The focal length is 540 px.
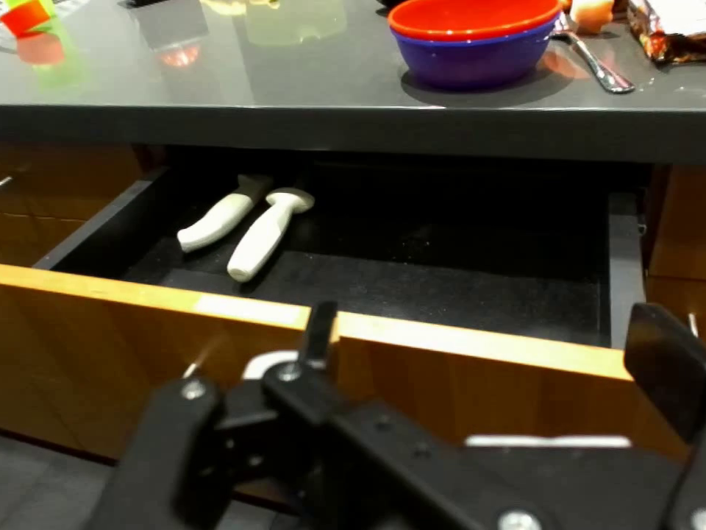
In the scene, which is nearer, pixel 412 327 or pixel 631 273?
pixel 412 327

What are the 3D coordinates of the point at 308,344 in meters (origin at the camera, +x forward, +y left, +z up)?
(0.129, 0.010, -0.019)

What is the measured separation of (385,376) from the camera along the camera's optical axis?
0.306m

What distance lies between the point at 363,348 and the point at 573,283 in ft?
0.675

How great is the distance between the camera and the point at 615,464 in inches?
3.51

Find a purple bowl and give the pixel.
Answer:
[472,66]

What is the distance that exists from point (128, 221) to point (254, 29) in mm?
318

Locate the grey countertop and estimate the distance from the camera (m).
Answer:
[282,82], 0.513 m

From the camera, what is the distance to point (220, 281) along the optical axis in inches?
19.20

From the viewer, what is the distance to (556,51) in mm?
468

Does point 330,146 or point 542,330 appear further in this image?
point 330,146

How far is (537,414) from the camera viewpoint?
283 millimetres

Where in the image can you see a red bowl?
(472, 22)

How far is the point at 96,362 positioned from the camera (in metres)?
0.423

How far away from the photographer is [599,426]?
272mm

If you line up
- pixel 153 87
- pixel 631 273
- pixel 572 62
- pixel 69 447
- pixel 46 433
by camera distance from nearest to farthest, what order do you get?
pixel 631 273
pixel 572 62
pixel 153 87
pixel 46 433
pixel 69 447

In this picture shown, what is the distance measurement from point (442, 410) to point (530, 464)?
225 mm

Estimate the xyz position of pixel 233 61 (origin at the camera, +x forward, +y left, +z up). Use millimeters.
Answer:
(589, 128, 219)

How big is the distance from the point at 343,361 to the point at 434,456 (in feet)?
0.754

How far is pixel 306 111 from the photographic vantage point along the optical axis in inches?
17.92
